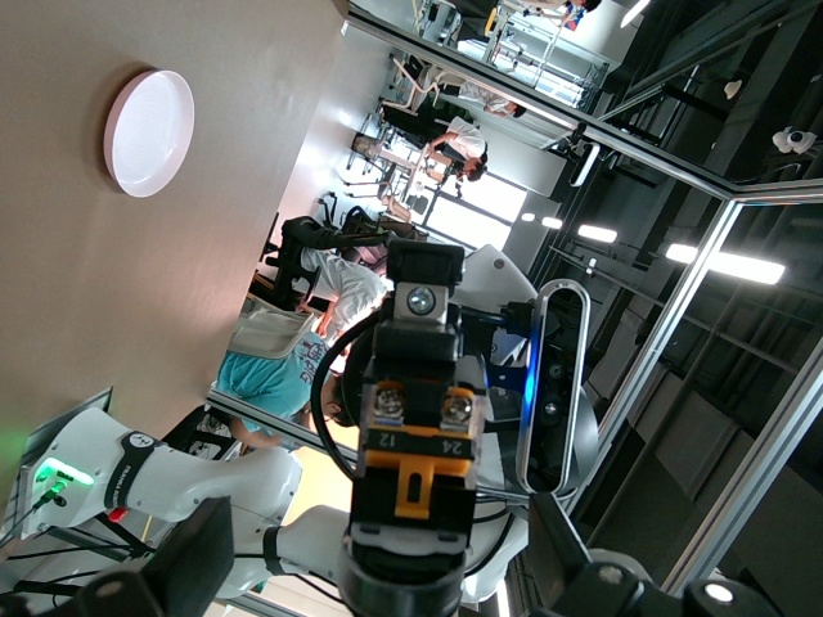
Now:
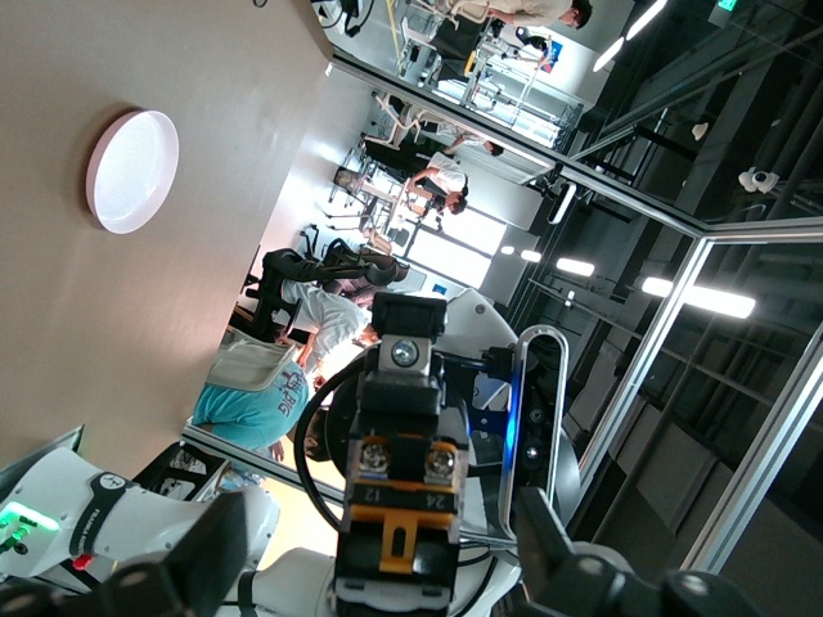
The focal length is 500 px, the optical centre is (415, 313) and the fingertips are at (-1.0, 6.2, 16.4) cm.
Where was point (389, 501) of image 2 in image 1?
[404, 447]
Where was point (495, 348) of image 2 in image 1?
[514, 303]
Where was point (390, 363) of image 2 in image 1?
[405, 311]
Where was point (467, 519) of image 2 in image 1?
[484, 475]
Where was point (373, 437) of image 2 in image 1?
[388, 383]
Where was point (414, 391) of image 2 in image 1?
[431, 337]
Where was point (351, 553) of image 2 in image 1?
[366, 498]
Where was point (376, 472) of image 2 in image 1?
[391, 417]
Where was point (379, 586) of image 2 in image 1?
[395, 531]
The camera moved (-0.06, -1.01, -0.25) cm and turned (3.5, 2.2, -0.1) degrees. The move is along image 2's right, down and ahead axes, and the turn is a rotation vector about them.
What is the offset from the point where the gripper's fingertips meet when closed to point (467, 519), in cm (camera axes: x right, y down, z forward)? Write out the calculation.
In image 1: (484, 475)
Lens distortion: small, but the parallax is too slight for a reliable depth
Estimated depth: about 31.5 cm
Right of the camera = (x - centre x) * depth / focal length = (467 - 415) * 31.5 / 500 = 3.3 cm
Down from the camera = (y - centre y) * depth / focal length = (519 - 313) * 31.5 / 500 = 13.0 cm
From the fingertips = (right, down, depth) - fingertips = (3.3, 13.0, 31.5) - (-1.0, 6.2, 16.4) = (4.3, 6.8, 15.1) cm
Between the fingers? no
